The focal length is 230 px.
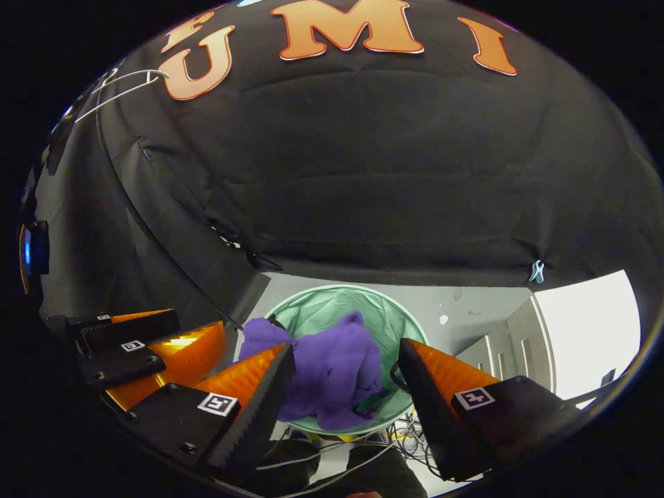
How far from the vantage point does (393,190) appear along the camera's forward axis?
65.4 cm

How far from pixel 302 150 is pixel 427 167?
366 millimetres

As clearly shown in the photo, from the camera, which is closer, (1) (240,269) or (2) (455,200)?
(2) (455,200)

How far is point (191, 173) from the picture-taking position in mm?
709

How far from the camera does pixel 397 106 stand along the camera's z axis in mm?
433

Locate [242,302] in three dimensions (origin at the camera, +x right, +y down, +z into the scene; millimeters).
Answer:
(-476, 318, 1075)

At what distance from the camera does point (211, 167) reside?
663 millimetres

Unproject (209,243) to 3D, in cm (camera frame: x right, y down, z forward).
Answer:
(-56.9, -3.4, 92.2)

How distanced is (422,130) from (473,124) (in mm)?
157

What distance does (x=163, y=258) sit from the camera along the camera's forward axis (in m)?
0.74

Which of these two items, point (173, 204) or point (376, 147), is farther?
point (173, 204)

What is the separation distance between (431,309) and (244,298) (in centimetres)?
93.7

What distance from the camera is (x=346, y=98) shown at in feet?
1.42

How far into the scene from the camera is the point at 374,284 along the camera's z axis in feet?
3.35

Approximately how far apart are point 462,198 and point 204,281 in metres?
1.11

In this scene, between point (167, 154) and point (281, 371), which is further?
point (167, 154)

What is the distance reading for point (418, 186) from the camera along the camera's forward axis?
625 mm

